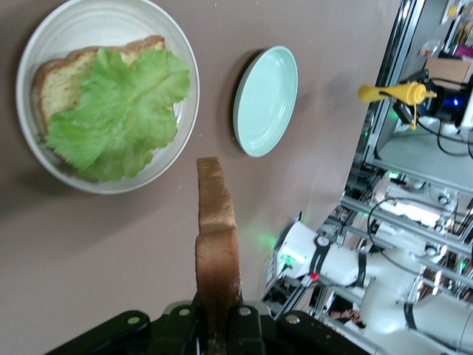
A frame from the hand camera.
- Between saying the lettuce is on the photo's right and saying it is on the photo's left, which is the mistake, the first or the second?
- the first
- Is a leftward sweep from the image centre the one that risks meeting the lettuce?
- yes
